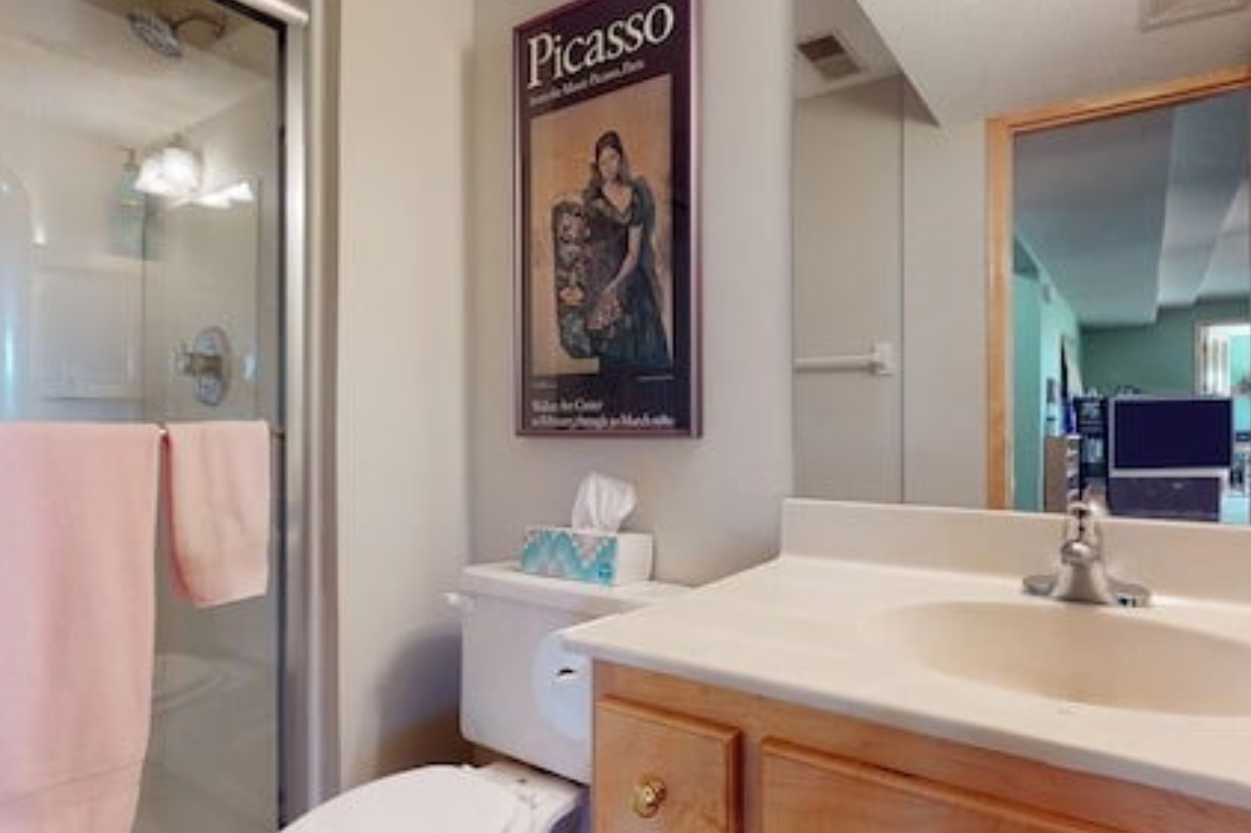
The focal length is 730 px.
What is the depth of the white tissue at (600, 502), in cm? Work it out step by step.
Edge pixels: (572, 502), (637, 502)
Physical span ~ 12.2 cm
Apparent span = 637 - 572 = 65 px
Depth = focal length * physical span / apparent span = 730 * 12.2 / 65 = 137.0 cm
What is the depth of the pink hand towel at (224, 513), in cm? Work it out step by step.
Edge pixels: (217, 420), (217, 606)
Physical span ~ 32.1 cm
Apparent span = 606 - 420 = 186 px
Depth = focal length * physical span / apparent span = 730 * 32.1 / 186 = 126.0 cm
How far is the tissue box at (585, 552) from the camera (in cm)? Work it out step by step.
Edge pixels: (520, 551), (653, 561)
Physical span ~ 24.2 cm
Apparent span = sqrt((653 - 520)**2 + (561 - 551)**2) = 133 px
Depth = focal length * physical span / apparent span = 730 * 24.2 / 133 = 132.8 cm
